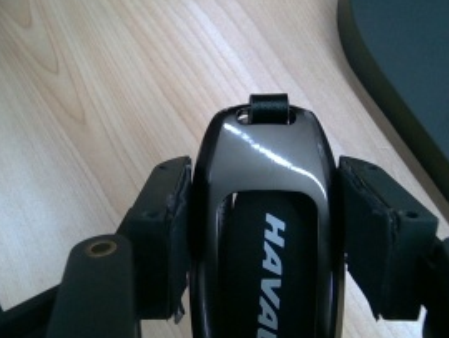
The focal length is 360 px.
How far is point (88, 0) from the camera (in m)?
0.246
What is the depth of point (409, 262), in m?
0.068
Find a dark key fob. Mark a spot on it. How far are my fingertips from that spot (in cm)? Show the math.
Where the fingertips would meet: pixel (262, 185), depth ≈ 11.2 cm
Dark key fob: pixel (266, 275), depth ≈ 8.0 cm
Ahead = object depth − fingertip depth = 8.0 − 11.2 = -3.2 cm
Right of the fingertips ≈ -0.2 cm
Down from the fingertips ≈ 1.8 cm
Straight-line distance = √(ahead² + right² + down²) = √((-3.2)² + (-0.2)² + 1.8²) = 3.7 cm
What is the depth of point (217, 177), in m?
0.081
